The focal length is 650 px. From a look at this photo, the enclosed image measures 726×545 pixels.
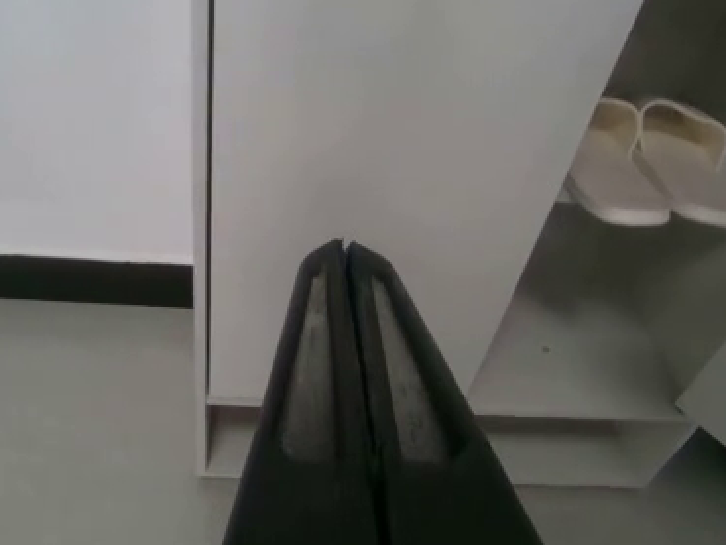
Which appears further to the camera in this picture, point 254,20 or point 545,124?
point 545,124

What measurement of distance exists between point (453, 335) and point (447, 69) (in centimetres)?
26.4

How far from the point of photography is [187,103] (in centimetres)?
76.5

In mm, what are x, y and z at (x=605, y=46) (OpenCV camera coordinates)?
(159, -151, 450)

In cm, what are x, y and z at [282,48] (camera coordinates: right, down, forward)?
(-5.3, -14.3, 40.8)

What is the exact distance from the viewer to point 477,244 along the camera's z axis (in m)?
0.550

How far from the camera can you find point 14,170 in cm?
78.6

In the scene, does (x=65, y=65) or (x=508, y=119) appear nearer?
(x=508, y=119)

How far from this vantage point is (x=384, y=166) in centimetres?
48.4

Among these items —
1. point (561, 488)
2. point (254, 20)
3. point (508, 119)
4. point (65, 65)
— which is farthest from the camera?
point (561, 488)

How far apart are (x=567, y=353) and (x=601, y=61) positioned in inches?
17.64

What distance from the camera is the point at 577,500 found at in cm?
84.9

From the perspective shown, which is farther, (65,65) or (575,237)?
(575,237)

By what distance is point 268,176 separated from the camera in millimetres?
470

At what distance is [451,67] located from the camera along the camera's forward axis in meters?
0.441

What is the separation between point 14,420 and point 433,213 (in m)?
0.602

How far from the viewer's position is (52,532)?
67.5cm

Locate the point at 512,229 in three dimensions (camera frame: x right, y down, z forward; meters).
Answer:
(0.120, -0.035, 0.544)

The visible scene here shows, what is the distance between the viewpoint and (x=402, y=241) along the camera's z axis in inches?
21.00

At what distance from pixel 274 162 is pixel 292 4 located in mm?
111

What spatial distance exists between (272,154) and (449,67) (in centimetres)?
13.4

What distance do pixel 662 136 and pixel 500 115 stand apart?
1.029ft

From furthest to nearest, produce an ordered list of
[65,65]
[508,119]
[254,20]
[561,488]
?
[561,488] > [65,65] > [508,119] > [254,20]
